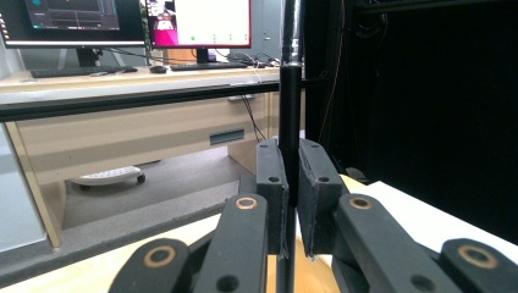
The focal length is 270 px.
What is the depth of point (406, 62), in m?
1.196
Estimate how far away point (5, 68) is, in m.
1.215
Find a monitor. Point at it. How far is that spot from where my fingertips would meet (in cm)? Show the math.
Where the fingertips would meet: at (282, 163), depth ≈ 11.4 cm
Monitor: at (200, 25), depth ≈ 158.2 cm
Ahead = object depth - fingertip depth = 158.2 - 11.4 = 146.8 cm
Right of the fingertips ≈ -36.1 cm
Down from the fingertips ≈ -73.5 cm
Total distance = √(ahead² + right² + down²) = √(146.8² + (-36.1)² + (-73.5)²) = 168.1 cm
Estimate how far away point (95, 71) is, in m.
1.340
